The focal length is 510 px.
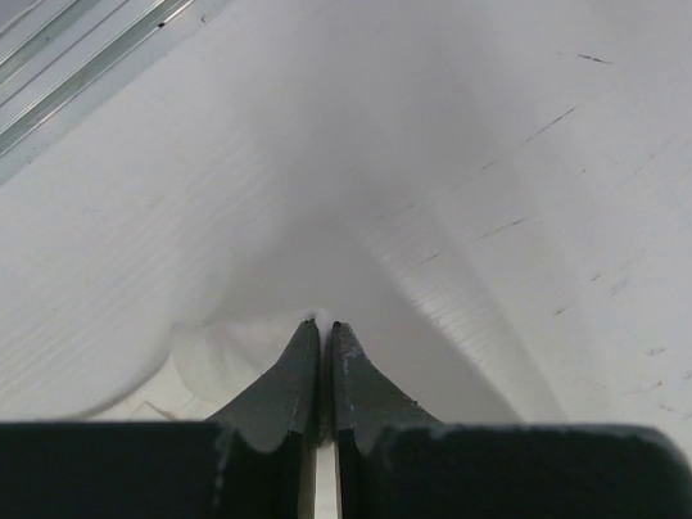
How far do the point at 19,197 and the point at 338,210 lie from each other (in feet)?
0.47

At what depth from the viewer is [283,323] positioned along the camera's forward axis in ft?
0.75

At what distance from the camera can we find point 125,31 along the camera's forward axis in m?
0.21

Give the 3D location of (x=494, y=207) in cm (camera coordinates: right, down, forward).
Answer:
(6.4, -2.2, 21.7)

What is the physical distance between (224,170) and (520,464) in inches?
7.90

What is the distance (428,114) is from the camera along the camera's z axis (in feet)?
0.69

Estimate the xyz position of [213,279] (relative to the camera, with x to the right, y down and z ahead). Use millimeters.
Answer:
(-62, 9, 220)

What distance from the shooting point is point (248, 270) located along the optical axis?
22.1cm

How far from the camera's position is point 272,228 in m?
0.22

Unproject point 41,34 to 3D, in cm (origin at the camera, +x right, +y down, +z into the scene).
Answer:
(-13.3, -9.8, 20.9)

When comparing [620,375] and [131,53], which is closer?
[131,53]

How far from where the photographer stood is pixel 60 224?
8.41 inches

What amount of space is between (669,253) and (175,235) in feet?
0.72

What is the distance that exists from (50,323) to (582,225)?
24.7 cm

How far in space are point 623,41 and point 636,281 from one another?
102 mm

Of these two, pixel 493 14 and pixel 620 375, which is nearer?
pixel 493 14

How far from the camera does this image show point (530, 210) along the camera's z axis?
21.8 centimetres

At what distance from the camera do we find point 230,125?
8.20 inches

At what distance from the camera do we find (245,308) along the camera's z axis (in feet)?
0.74
